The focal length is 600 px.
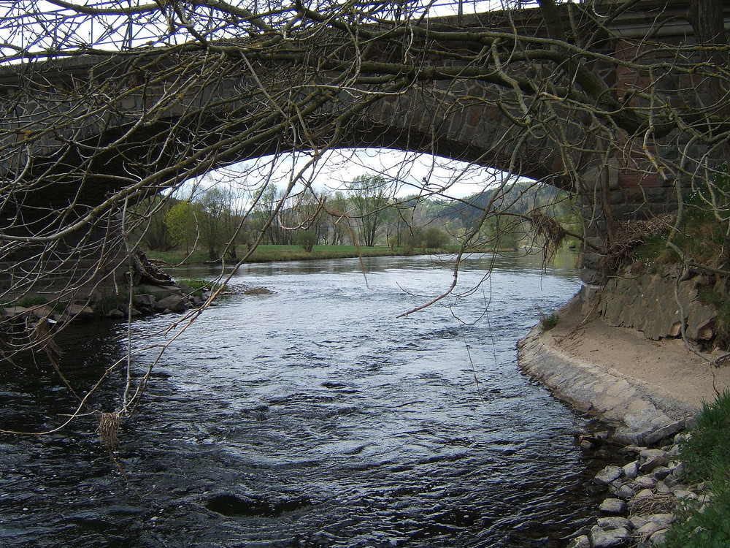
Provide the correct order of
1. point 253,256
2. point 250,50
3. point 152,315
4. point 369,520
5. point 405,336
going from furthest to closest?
point 253,256, point 152,315, point 405,336, point 369,520, point 250,50

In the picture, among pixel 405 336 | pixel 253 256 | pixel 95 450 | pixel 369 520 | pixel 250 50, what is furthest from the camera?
pixel 253 256

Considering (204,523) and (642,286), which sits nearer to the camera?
(204,523)

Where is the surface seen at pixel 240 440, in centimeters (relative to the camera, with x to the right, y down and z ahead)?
(-130, 174, 628)

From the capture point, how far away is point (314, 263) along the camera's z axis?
37.2 meters

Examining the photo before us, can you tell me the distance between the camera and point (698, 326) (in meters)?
6.47

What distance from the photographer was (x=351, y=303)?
17.1 m

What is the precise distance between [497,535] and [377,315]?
10661 mm

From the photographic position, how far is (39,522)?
14.9 feet

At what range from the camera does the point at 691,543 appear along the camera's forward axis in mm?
3090

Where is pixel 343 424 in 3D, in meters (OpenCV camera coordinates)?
(-0.24, 1.68, 6.71)

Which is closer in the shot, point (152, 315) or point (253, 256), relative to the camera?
point (152, 315)

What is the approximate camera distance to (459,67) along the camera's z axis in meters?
4.55

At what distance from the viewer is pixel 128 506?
4.77 meters

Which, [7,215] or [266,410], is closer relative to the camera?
[266,410]

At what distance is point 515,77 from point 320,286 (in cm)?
1753

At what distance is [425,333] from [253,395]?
5104 mm

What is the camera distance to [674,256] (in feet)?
24.1

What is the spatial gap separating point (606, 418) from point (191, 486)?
4184 mm

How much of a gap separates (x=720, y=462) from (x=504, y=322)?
910cm

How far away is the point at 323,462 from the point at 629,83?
7819mm

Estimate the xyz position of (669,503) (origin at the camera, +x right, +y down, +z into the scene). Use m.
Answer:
(2.07, 1.56, 4.07)

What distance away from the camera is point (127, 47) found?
14.7 feet
